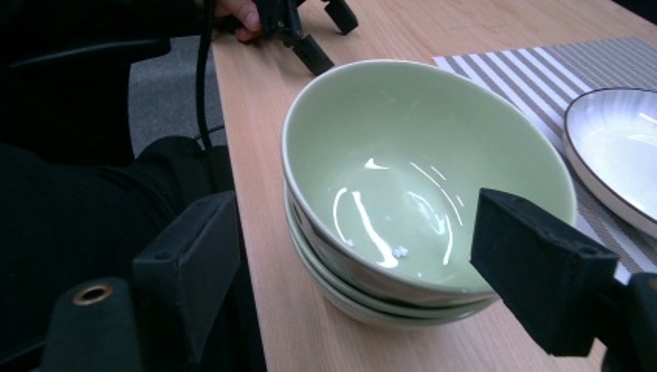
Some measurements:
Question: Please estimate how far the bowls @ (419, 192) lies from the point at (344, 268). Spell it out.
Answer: Nine centimetres

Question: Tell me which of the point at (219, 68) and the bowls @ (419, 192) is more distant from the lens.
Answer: The point at (219, 68)

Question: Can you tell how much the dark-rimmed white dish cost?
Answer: No, I can't tell its price.

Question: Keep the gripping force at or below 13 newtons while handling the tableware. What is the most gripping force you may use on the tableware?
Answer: I may use at most 13 newtons of gripping force.

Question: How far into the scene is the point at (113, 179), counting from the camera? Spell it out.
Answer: Thirty centimetres

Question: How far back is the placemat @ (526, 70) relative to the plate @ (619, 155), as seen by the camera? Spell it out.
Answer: Nine centimetres

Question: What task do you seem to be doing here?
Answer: I seem to be stacking or unstacking bowls on a table.

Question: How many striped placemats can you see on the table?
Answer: One

